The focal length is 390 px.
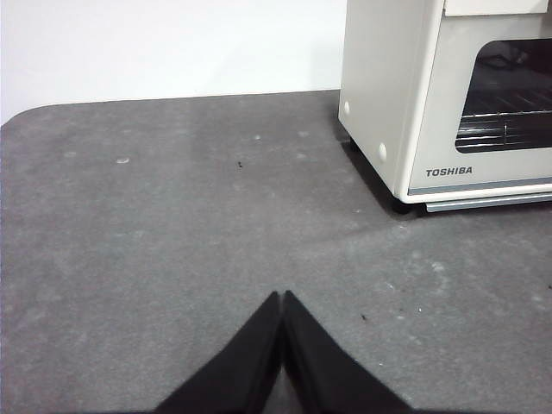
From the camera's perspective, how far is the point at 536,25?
27.5 centimetres

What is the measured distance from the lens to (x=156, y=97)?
683 mm

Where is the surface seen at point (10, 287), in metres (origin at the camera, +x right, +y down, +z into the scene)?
(-0.208, 0.061, 0.301)

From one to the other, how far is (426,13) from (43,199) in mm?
392

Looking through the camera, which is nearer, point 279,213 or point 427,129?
point 427,129

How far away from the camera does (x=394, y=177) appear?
346 mm

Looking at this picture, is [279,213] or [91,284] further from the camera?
[279,213]

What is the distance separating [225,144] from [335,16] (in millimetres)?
314

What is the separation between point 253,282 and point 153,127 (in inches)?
14.38

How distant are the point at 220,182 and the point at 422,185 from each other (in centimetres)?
21.4

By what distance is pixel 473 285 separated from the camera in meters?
0.298

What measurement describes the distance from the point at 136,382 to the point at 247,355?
185 millimetres

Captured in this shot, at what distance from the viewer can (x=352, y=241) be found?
0.343 meters

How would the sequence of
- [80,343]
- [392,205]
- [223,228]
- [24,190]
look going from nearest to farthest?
1. [80,343]
2. [223,228]
3. [392,205]
4. [24,190]

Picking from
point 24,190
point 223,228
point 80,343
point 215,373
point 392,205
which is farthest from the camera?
point 24,190

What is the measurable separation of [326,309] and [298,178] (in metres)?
0.193

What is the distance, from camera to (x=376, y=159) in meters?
0.385

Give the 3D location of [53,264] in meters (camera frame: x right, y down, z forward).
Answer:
(-0.188, 0.047, 0.322)

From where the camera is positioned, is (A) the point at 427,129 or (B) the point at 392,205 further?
(B) the point at 392,205

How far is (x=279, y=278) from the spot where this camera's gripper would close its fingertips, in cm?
18.5

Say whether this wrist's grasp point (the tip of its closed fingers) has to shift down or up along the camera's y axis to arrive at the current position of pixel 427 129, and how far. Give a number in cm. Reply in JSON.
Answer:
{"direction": "up", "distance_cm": 9.1}

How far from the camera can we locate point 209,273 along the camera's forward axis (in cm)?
31.1

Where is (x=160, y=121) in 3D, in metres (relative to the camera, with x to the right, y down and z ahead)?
(-0.185, -0.131, 0.596)

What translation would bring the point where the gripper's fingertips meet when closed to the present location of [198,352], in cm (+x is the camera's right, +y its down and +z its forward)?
(-5.4, 6.3, 12.8)

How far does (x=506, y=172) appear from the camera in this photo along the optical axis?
346 mm

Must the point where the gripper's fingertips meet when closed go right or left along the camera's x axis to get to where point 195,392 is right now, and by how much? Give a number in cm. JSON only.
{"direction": "left", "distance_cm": 1.7}

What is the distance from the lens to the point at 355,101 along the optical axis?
1.425 ft
